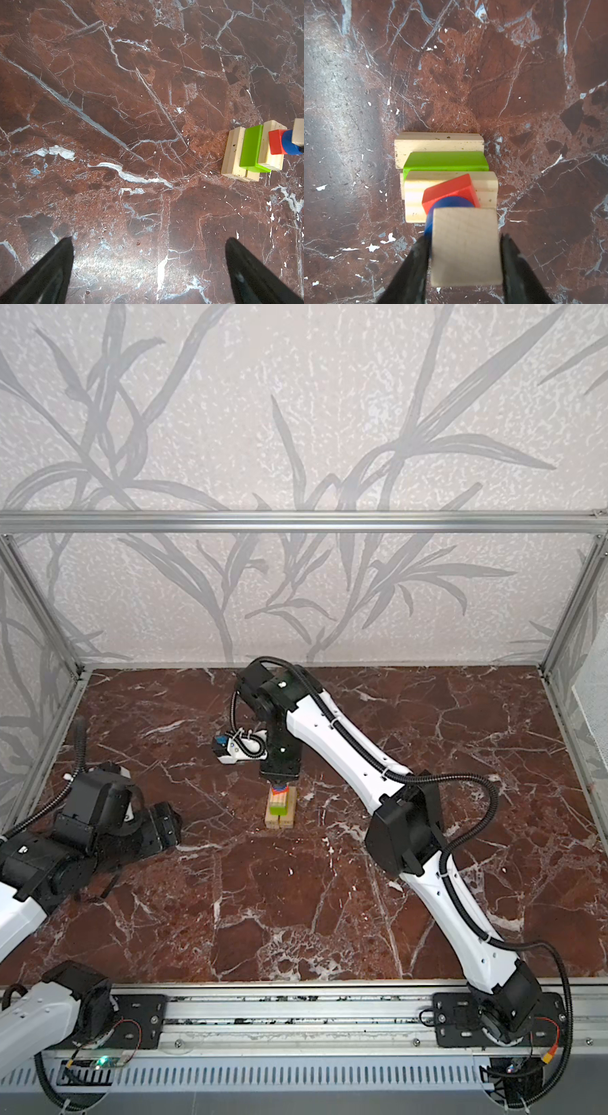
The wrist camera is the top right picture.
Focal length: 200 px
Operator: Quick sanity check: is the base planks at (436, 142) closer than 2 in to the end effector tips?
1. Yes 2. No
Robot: 2
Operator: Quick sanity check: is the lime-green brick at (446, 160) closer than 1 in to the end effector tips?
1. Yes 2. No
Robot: 2
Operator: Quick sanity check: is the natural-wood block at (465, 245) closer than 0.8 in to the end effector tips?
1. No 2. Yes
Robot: 2
